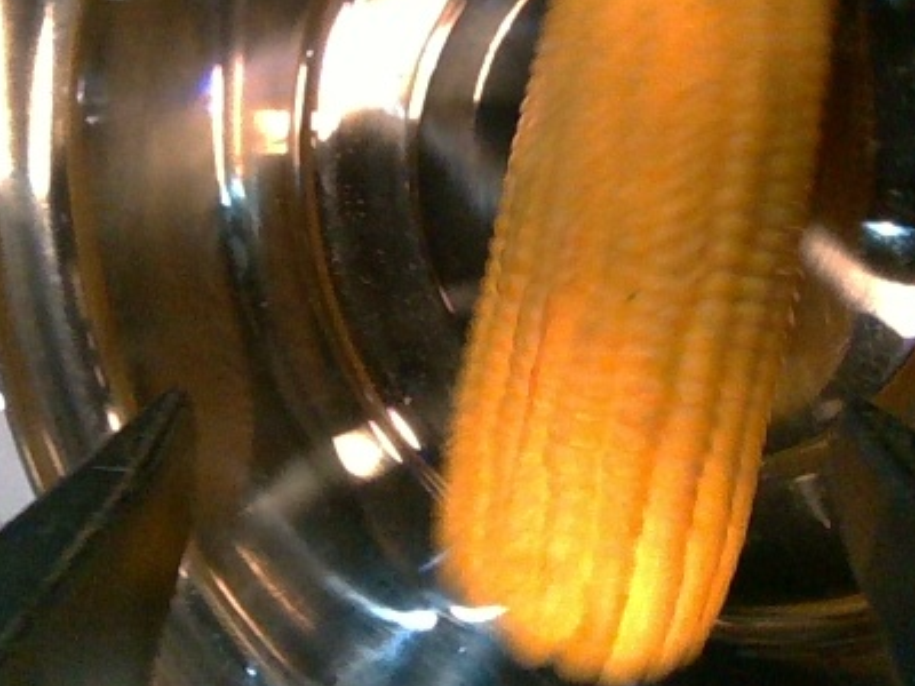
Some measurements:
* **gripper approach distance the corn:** 4 cm
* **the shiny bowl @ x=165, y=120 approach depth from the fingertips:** 13 cm
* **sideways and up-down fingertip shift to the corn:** right 3 cm / up 0 cm
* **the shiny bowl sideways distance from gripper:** left 7 cm
